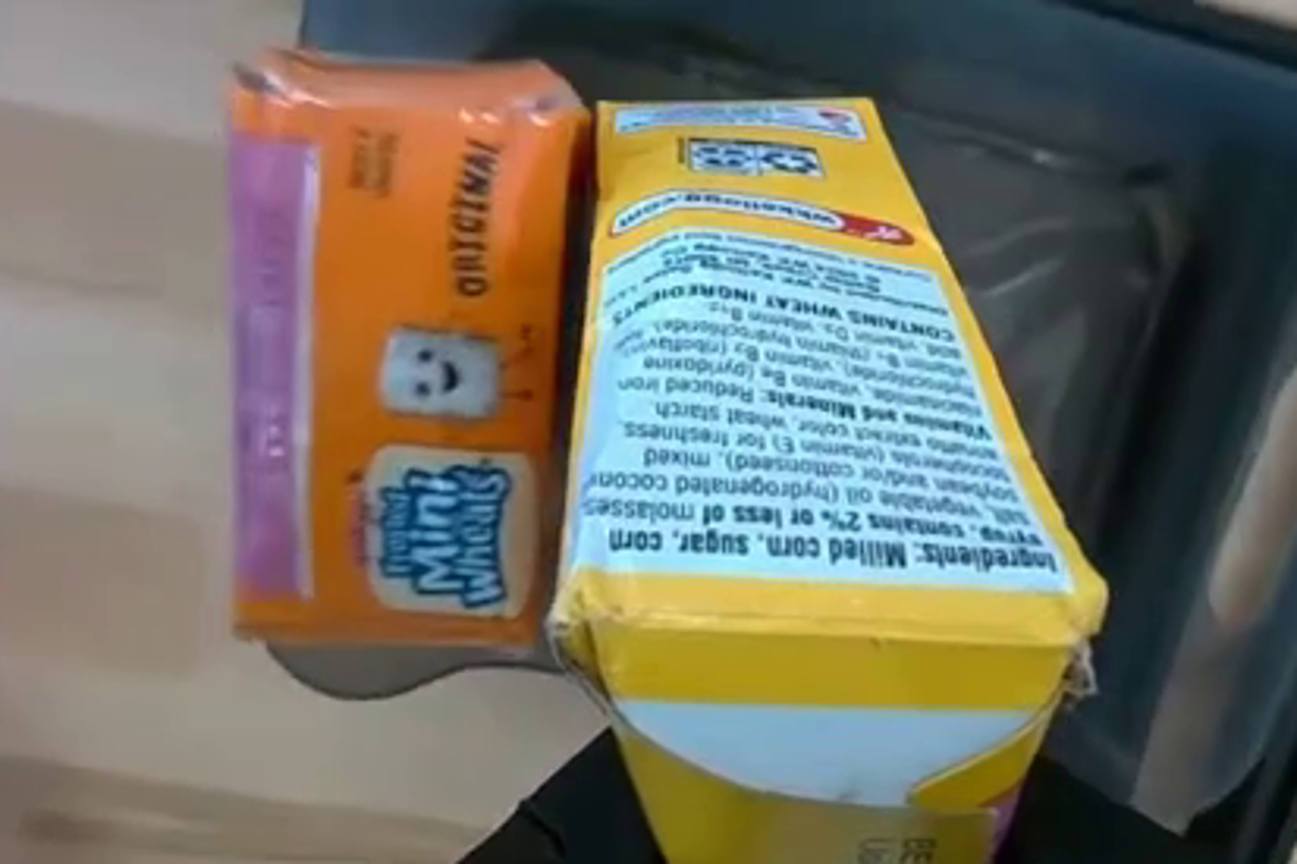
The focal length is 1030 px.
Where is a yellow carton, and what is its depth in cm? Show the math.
Pixel: (830, 598)
Edge pixels: (550, 621), (1103, 606)
Size in pixels = √((1103 − 550)² + (621 − 606)²) = 553 px
Physical size ≈ 3.5 cm
Distance from the camera = focal length × physical size ÷ size in pixels = 1030 × 3.5 ÷ 553 = 6.5 cm
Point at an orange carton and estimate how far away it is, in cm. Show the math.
Pixel: (397, 158)
Edge pixels: (393, 642), (409, 64)
Size in pixels = √((409 − 393)² + (642 − 64)²) = 578 px
Physical size ≈ 6.8 cm
Distance from the camera = focal length × physical size ÷ size in pixels = 1030 × 6.8 ÷ 578 = 12.1 cm
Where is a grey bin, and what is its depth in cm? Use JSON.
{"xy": [1242, 202], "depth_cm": 23.9}
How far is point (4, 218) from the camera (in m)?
0.230
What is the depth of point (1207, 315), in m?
0.249
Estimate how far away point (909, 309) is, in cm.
9.0
